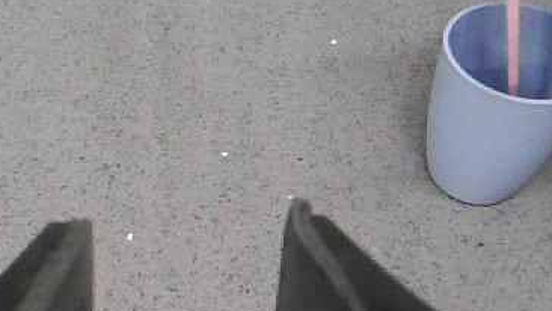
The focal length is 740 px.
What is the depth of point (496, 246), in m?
0.427
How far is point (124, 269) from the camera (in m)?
0.424
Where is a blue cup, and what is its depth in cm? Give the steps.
Pixel: (492, 138)
Edge pixels: (436, 184), (551, 12)
Apparent size = √((551 − 436)² + (184 − 12)²) = 207 px
True size ≈ 11.7 cm
Distance from the camera = focal length × true size / apparent size = 740 × 11.7 / 207 = 41.8 cm
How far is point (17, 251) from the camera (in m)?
0.435
